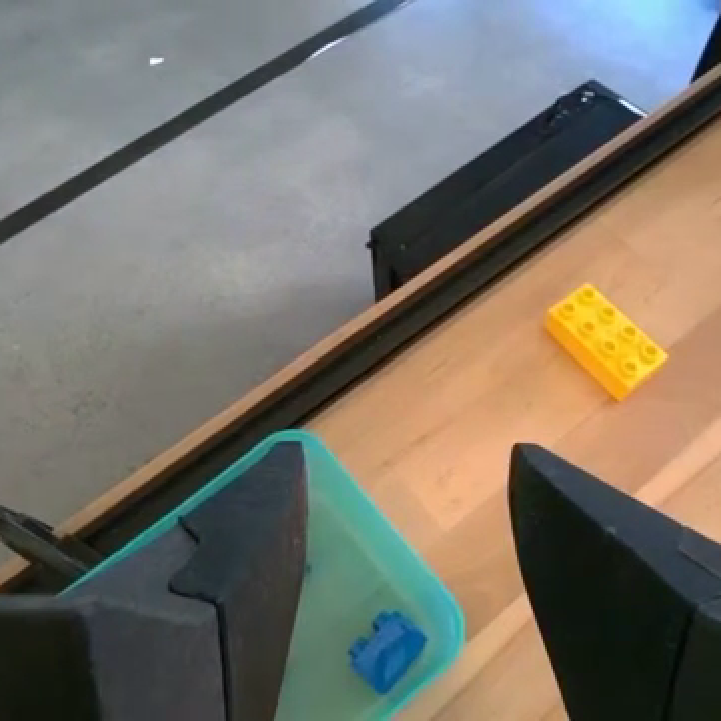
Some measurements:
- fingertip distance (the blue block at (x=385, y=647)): 19cm
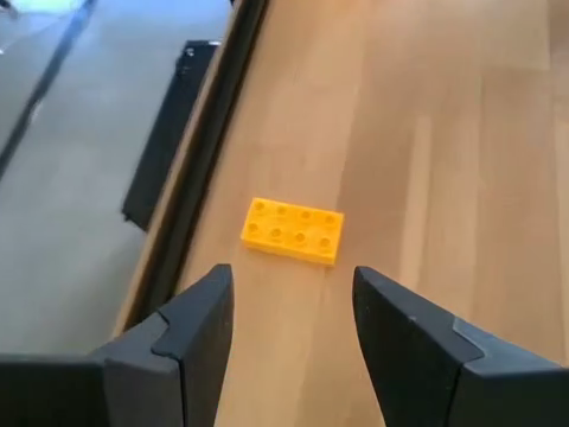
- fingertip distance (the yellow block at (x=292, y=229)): 15cm
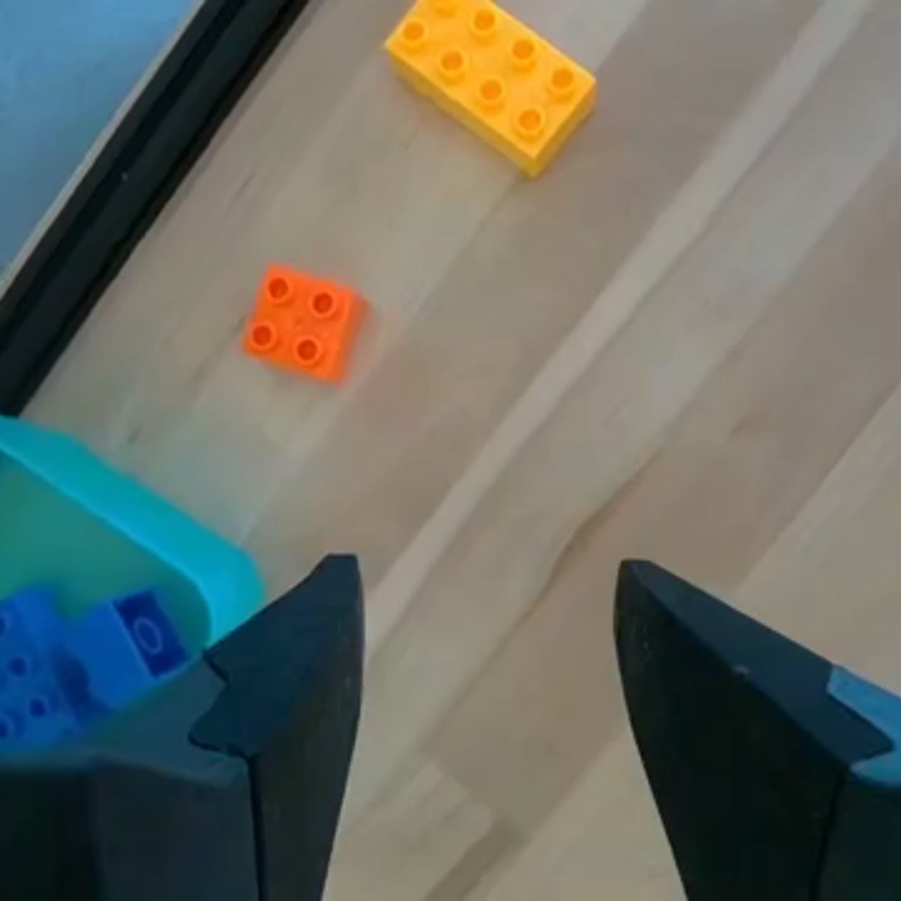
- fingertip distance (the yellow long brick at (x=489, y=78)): 21cm
